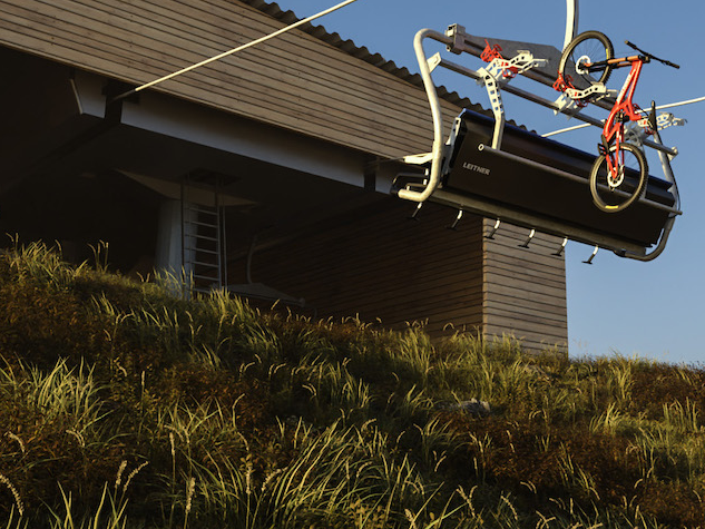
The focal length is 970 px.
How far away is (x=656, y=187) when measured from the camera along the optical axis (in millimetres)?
8994

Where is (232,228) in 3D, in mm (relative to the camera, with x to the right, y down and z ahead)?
(-2254, -680, 18901)

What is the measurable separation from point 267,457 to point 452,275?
10.4 metres

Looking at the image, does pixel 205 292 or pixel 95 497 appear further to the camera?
pixel 205 292

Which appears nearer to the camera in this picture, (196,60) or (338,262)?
(196,60)

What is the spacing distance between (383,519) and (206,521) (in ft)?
3.05

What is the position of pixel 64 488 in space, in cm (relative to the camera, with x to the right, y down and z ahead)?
(-144, 113, 514)

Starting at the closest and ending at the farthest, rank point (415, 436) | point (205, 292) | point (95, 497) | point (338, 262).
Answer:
1. point (95, 497)
2. point (415, 436)
3. point (205, 292)
4. point (338, 262)

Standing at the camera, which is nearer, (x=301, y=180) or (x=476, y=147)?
(x=476, y=147)

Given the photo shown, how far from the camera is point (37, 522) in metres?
4.92

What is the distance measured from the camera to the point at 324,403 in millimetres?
7932

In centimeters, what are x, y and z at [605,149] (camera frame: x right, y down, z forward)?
(220, -100, 832)

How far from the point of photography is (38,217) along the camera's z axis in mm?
18789

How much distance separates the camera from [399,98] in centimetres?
1534

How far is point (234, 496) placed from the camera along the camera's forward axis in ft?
17.6

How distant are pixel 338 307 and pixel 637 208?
1025 cm

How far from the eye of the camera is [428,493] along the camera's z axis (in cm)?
603

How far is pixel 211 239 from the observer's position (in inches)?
614

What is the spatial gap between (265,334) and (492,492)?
3.33m

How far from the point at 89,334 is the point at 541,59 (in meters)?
4.23

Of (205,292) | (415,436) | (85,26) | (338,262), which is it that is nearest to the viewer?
(415,436)

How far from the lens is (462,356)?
11.3 metres

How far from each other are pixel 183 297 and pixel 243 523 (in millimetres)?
5911
